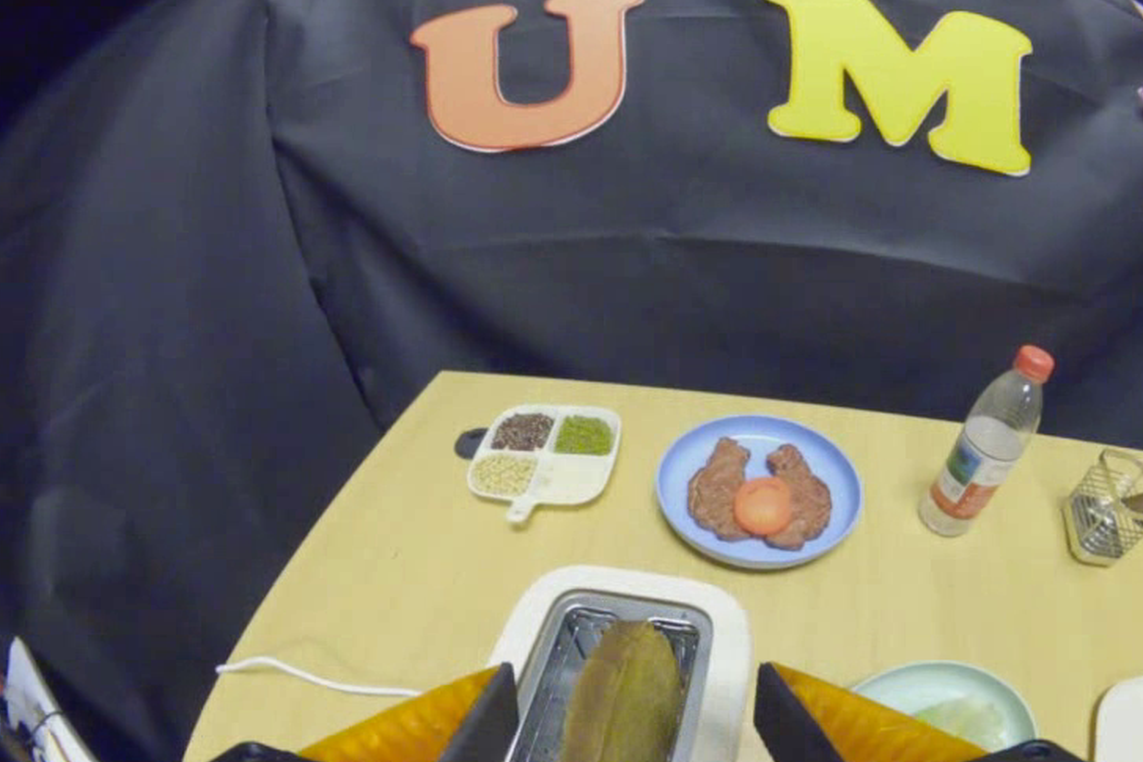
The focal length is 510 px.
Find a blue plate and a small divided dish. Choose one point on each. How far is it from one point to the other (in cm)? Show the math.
Blue plate: pixel (758, 432), depth ≈ 56.8 cm
Small divided dish: pixel (527, 472), depth ≈ 51.7 cm
Difference in the image plane ≈ 25.6 cm
Depth difference = 56.8 - 51.7 = 5.1 cm
Distance = sqrt(difference in the image plane^2 + depth difference^2) = sqrt(25.6^2 + 5.1^2) = 26.1 cm
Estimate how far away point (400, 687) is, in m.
0.343
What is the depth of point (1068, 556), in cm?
41.2
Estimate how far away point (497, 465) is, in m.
0.526
